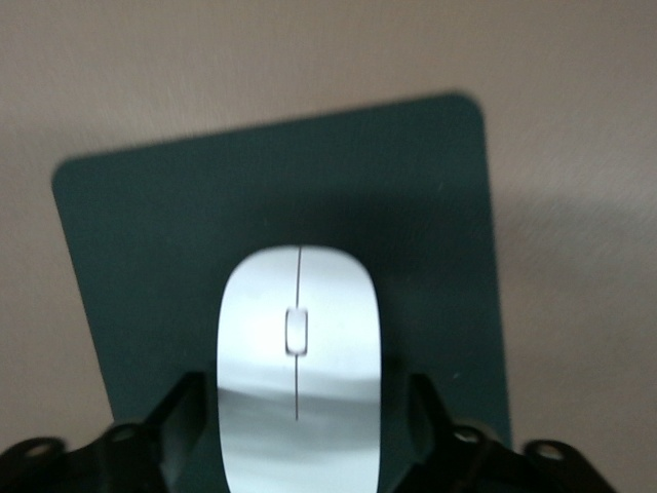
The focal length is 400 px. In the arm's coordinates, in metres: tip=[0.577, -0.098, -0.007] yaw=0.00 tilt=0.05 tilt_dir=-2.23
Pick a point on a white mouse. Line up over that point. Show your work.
White mouse: at (299, 361)
Where the gripper would land: (306, 401)
Offset right in the picture ≈ 0.002 m
Offset up in the picture ≈ 0.032 m
Picture right, in the arm's axes = (cos(yaw), sin(yaw)) = (cos(0.00), sin(0.00)) = (1.000, 0.000)
Picture up, in the arm's axes = (-sin(yaw), cos(yaw)) = (0.000, 1.000)
Move = offset right × picture right + offset up × picture up = 0.002 × (1.000, 0.000) + 0.032 × (0.000, 1.000) = (0.002, 0.032) m
Goal = tip + move = (0.577, -0.098) + (0.002, 0.032) = (0.579, -0.066) m
Length of the move = √(0.002² + 0.032²) = 0.032 m
Lined up before the move (within 0.02 m)? 0.032 ≥ 0.02, so no
